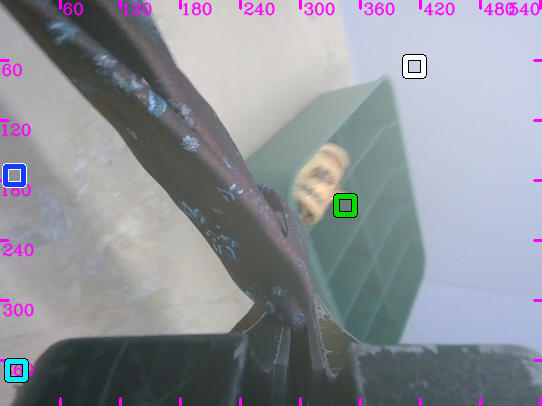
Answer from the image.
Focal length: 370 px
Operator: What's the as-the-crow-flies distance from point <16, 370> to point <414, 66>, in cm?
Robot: 49.7 centimeters
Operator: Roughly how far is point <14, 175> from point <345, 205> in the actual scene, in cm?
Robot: 30.0 centimeters
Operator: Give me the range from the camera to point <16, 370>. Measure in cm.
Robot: 20.7 centimeters
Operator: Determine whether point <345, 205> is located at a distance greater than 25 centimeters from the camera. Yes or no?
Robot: yes
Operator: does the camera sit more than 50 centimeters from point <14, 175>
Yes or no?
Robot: no
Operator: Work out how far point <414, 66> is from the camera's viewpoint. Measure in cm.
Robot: 46.9 centimeters
